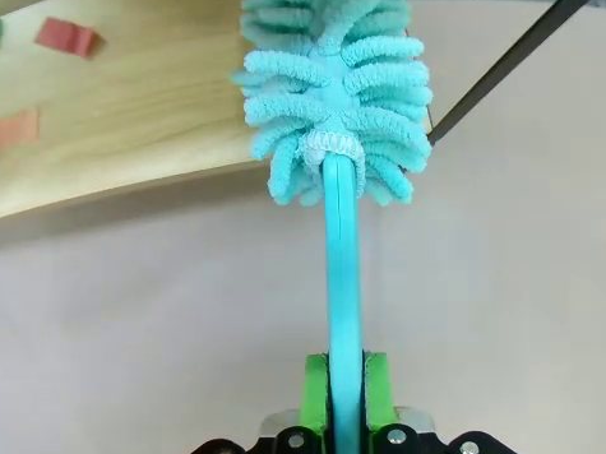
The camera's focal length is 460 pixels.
Q1. If I'm looking through this camera, how far away is point (429, 177), in centimetres?
A1. It's 42.4 centimetres away.

Q2. distance from camera to point (124, 305), in centimetres?
A2. 39.0 centimetres from the camera.

Q3. Seen from the camera, which is farther off, the teal fluffy duster at (332, 75) or point (424, 432)?
A3. The farther one is the teal fluffy duster at (332, 75).

Q4. Looking at this photo, what's the depth of point (7, 189), in centimetres?
A4. Roughly 23.7 centimetres from the viewpoint.

Q5. how far between point (162, 254) and point (19, 357)
Answer in centimetres.
A5. My estimate is 18.0 centimetres.

Q6. Estimate the camera's range to point (19, 357). Answer in centimetres.
A6. 37.5 centimetres, roughly.

Q7. What is the depth value of point (166, 420), in centimetres?
A7. I'd say 37.8 centimetres.

Q8. Looking at this photo, what's the depth of point (162, 254), in centimetres?
A8. Somewhere near 39.9 centimetres.

